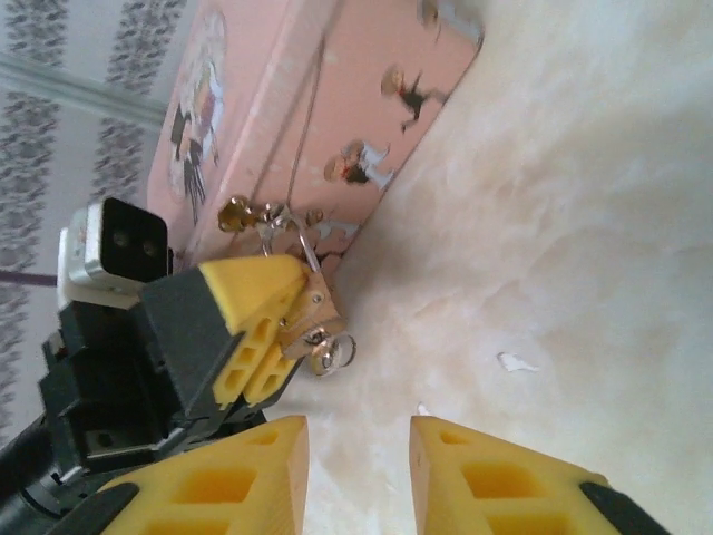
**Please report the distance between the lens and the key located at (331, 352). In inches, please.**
About 6.7 inches.

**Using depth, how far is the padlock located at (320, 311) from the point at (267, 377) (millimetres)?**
I get 43 millimetres.

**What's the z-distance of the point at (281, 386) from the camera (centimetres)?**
I'd say 20.7 centimetres.

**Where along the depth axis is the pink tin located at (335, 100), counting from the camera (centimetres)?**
It's 18.4 centimetres away.

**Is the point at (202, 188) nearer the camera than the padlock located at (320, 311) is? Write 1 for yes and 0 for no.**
0

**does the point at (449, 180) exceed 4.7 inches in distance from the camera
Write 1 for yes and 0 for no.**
1

